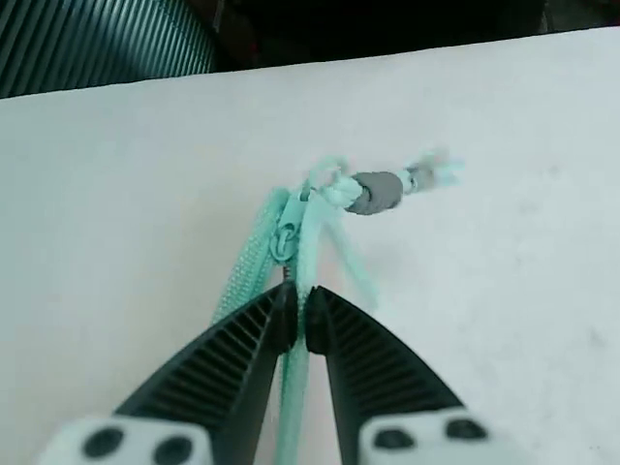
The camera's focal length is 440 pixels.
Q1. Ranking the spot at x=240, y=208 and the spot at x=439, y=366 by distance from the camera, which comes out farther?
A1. spot at x=240, y=208

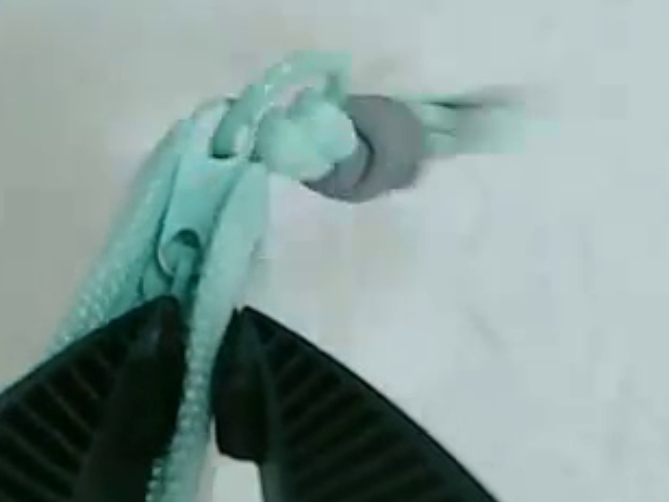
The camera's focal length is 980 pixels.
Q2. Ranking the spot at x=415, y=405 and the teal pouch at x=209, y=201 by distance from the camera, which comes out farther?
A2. spot at x=415, y=405

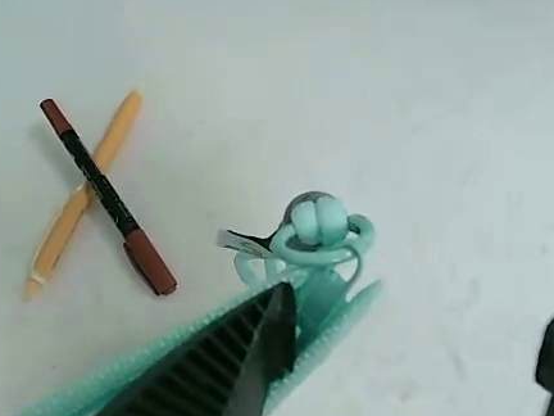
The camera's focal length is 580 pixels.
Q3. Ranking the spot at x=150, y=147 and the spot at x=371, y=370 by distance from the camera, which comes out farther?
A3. spot at x=150, y=147

